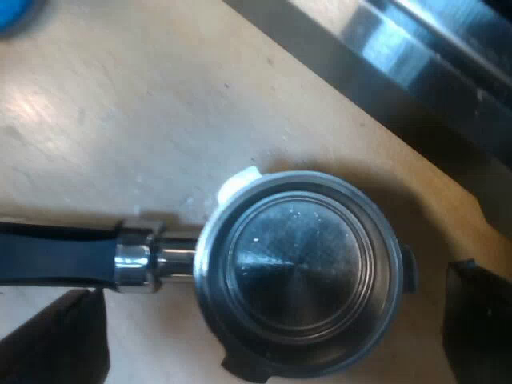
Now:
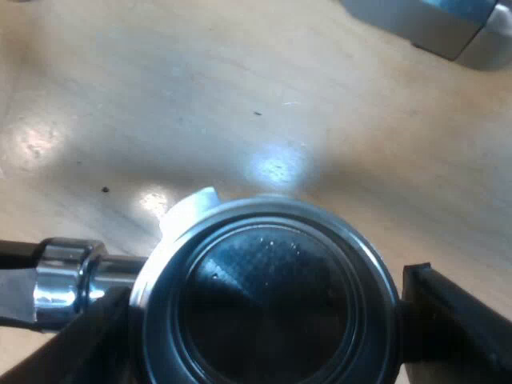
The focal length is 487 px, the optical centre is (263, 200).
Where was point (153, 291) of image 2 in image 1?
moved
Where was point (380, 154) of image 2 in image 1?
out of view
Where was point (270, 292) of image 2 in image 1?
moved
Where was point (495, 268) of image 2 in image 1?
out of view
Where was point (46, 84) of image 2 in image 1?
out of view
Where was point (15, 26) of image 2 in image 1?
out of view
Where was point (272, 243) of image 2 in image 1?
moved
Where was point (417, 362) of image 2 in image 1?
on the gripper
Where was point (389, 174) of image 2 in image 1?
out of view
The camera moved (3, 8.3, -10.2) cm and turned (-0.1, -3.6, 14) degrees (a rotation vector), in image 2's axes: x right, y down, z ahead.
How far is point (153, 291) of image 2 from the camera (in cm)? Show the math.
Same point in image 1: it moved, so can't triangulate
Depth ≈ 10.4 cm
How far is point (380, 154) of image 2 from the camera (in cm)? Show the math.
Same point in image 1: out of view, so can't triangulate
Depth ≈ 27.2 cm
